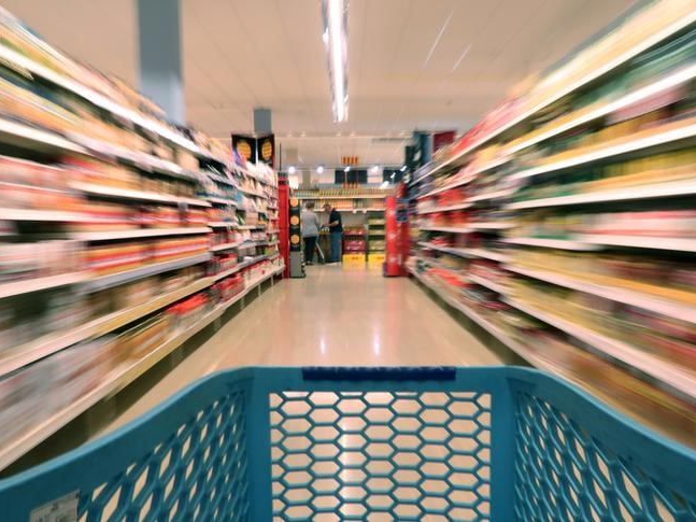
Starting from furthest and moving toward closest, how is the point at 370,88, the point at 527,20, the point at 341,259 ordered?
the point at 341,259, the point at 370,88, the point at 527,20

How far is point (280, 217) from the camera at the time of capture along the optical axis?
836cm

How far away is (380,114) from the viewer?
9.47 metres

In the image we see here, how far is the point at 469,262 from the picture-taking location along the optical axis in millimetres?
4678

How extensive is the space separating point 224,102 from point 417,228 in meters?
4.95

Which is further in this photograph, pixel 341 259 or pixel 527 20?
pixel 341 259

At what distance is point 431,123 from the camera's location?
34.3ft

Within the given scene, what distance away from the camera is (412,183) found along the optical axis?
8072mm

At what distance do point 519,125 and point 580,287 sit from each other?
1597 millimetres

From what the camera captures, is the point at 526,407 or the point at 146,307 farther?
the point at 146,307

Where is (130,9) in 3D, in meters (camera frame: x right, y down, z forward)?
(-2.70, -3.13, 4.68)

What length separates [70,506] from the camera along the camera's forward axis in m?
0.48

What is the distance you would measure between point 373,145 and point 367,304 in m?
9.11

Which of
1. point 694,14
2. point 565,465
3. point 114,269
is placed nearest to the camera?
point 565,465

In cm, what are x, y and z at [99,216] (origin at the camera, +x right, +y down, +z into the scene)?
(-144, -26, 217)

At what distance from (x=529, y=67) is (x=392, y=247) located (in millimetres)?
4168

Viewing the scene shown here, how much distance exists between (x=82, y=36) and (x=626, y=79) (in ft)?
21.7

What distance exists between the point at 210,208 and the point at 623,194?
364cm

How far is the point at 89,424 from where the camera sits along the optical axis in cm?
204

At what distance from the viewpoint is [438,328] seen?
4.21m

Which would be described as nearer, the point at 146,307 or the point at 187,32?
the point at 146,307

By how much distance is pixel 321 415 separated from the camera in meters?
2.41

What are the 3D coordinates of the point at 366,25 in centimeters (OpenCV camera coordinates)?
(25, -324, 520)
